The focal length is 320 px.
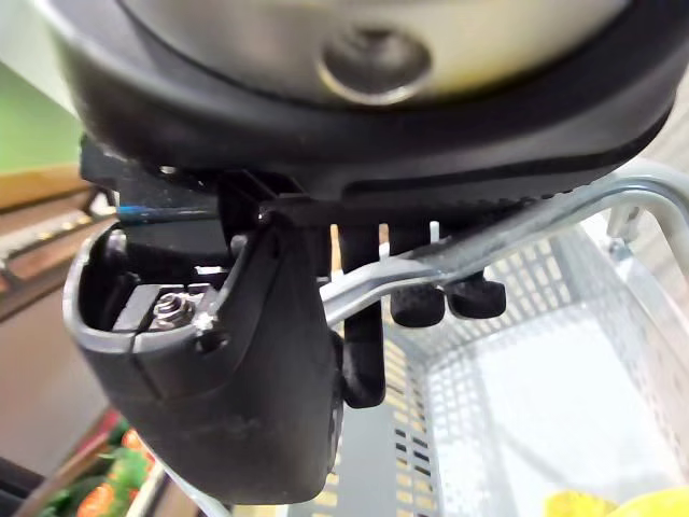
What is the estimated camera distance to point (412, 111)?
4.7 cm

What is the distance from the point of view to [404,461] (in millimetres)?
313

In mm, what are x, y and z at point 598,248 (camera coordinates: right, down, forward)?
(156, -10, 205)

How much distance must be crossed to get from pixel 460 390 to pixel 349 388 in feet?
1.03

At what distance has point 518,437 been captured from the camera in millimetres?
311

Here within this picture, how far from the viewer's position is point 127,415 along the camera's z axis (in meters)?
0.05

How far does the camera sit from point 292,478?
73 mm

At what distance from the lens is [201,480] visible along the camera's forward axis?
2.49 inches

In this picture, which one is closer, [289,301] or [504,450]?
[289,301]

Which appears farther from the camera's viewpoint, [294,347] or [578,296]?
[578,296]

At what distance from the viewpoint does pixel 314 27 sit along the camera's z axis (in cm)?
3.8

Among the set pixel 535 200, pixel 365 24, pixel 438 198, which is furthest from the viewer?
pixel 535 200

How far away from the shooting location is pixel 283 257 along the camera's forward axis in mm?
63

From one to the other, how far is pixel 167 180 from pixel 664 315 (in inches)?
8.67

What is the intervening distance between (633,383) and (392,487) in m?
0.22

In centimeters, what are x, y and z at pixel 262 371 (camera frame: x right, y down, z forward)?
(-1.5, 1.8, 5.6)

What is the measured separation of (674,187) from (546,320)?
0.29 m

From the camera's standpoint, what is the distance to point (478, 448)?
32.7 centimetres

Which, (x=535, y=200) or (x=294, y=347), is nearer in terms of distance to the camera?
(x=294, y=347)

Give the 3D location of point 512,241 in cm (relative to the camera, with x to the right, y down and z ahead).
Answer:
(4.7, -0.7, 9.4)

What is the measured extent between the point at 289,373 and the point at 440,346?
1.210 feet

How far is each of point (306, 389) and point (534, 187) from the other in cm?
6.1

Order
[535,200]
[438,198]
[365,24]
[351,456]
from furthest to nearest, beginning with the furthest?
[351,456] > [535,200] > [438,198] > [365,24]
